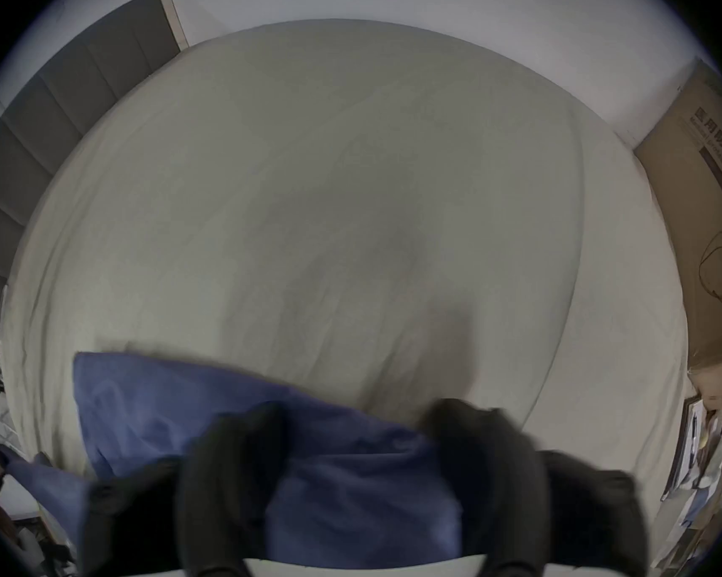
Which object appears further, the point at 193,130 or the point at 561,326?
the point at 193,130

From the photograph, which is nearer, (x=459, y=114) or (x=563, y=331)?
(x=563, y=331)

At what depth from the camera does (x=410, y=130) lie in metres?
0.154

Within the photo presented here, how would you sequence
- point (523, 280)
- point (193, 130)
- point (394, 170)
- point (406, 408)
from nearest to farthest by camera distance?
point (406, 408) → point (523, 280) → point (394, 170) → point (193, 130)

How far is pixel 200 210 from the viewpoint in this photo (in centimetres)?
13.0

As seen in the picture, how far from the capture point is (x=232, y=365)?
10.2cm

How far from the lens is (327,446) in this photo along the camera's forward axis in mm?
97

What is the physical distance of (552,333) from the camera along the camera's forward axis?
109 mm

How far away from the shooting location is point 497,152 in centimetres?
15.2

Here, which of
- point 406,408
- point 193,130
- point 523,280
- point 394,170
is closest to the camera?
point 406,408

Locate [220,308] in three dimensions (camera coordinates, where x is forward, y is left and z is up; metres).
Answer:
(0.111, 0.073, -0.009)

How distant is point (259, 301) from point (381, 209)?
8.1 centimetres

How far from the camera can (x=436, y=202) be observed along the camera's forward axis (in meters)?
0.132

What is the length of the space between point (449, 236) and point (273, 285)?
9.7cm

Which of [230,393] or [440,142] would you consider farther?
[440,142]

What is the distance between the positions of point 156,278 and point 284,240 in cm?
9.0

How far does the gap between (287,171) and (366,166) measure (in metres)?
0.050

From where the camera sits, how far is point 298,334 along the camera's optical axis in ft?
0.353

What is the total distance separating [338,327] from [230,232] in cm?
8.4

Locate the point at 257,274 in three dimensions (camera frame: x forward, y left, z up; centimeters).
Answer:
(11.6, 5.3, 0.8)

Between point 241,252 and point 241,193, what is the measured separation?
44mm

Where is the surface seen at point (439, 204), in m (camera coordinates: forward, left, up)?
(0.131, -0.046, 0.050)

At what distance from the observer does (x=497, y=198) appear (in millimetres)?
136
